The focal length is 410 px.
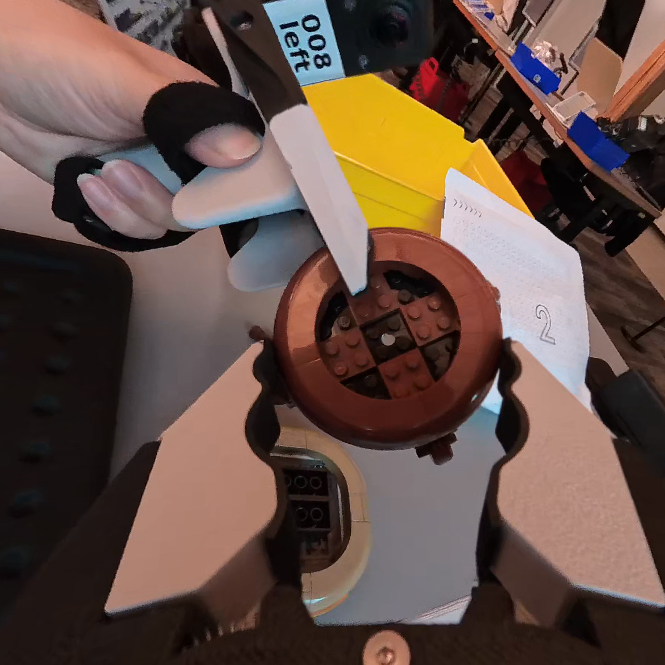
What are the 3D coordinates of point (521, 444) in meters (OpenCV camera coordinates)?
(0.042, 0.024, 0.082)

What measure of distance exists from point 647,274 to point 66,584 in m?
5.54

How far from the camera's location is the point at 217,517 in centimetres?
7.3

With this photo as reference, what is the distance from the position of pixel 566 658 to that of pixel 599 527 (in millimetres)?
26

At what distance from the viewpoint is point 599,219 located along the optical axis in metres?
2.55

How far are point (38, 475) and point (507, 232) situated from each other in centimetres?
37.9

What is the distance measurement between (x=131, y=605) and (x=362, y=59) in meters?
0.25

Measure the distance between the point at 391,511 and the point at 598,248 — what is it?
14.847ft

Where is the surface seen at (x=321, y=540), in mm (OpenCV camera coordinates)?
(-4, 105, 199)

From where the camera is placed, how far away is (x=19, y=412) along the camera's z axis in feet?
0.64

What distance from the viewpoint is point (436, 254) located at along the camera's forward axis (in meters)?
0.14

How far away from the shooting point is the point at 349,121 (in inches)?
19.75

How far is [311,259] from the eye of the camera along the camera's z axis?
14.9 centimetres

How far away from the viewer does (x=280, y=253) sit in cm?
19.1

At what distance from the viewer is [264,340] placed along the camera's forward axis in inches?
5.66

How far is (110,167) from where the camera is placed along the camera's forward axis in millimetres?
192

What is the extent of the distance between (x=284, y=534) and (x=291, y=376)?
2.65 inches

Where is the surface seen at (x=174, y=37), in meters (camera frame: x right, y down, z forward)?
(-0.412, -0.804, 1.305)
